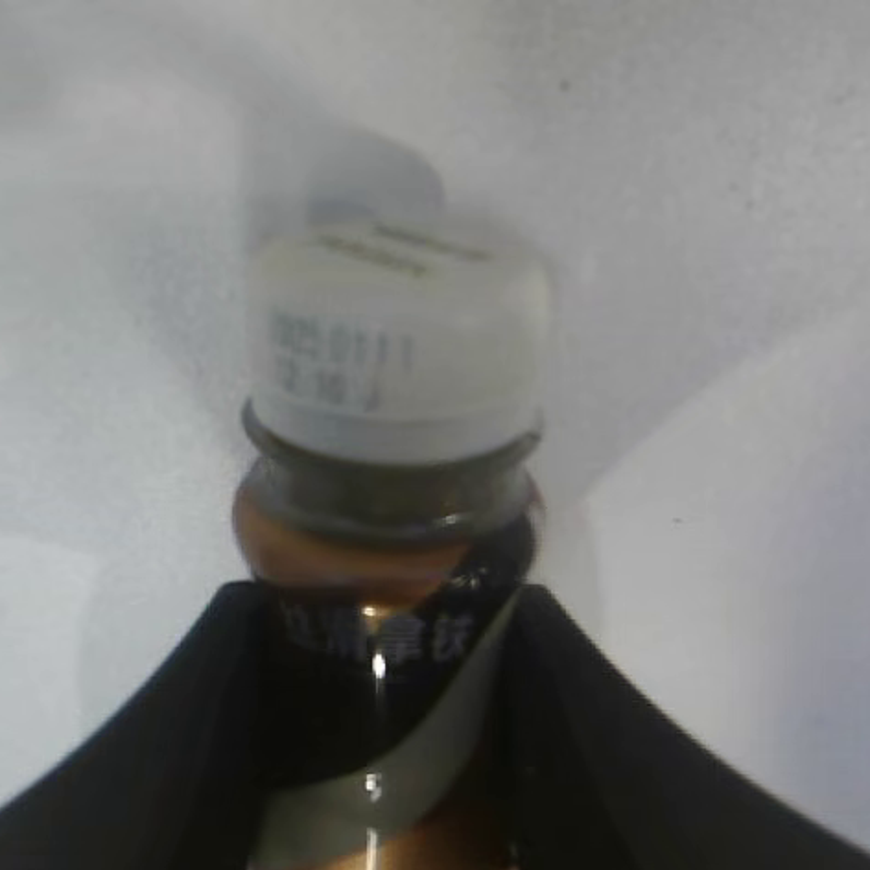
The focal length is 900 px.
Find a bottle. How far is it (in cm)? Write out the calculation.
Location: (386, 511)
Edges: (239, 544), (530, 561)
Size in the image = √((530 - 239)² + (561 - 544)²) = 291 px
True size ≈ 3.0 cm
Distance from the camera = focal length × true size / size in the image = 900 × 3.0 / 291 = 9.3 cm
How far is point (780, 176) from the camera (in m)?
0.108
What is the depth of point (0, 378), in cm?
12.2
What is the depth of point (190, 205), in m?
0.110
